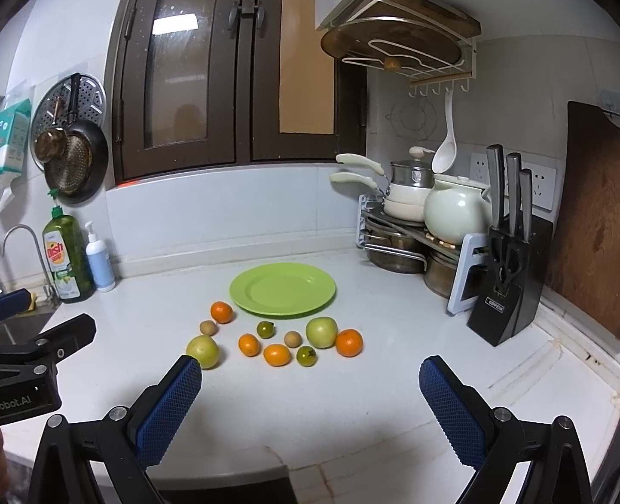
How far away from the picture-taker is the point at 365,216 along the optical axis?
74.6 centimetres

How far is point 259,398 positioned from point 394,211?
0.52 m

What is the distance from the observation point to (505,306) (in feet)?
1.16

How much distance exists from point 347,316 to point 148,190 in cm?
57.6

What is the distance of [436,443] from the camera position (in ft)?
0.73

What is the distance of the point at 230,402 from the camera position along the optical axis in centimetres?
28.7

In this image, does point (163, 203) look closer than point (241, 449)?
No

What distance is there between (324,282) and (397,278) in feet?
0.63

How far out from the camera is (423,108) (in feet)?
2.00

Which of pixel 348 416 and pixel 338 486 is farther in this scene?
pixel 348 416

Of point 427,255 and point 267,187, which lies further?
point 267,187

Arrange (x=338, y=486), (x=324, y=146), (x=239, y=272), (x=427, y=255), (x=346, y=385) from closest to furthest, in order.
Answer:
(x=338, y=486), (x=346, y=385), (x=427, y=255), (x=239, y=272), (x=324, y=146)

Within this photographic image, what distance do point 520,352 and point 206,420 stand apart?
0.53 meters

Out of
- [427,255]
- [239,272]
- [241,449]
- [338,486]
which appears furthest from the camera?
[239,272]

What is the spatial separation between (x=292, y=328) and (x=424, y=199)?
1.393ft

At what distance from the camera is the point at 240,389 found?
0.31m

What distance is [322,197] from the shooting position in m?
0.74

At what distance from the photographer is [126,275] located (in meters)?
0.62

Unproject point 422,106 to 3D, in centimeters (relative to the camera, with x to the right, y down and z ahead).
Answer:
(30.6, -41.1, 61.0)

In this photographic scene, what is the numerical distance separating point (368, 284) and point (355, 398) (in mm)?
324

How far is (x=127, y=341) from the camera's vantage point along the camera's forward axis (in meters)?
0.38

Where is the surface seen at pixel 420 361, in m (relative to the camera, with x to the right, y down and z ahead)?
(0.172, 0.166, 0.358)

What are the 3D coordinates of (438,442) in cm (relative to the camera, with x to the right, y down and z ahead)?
(15.1, 21.7, 22.1)
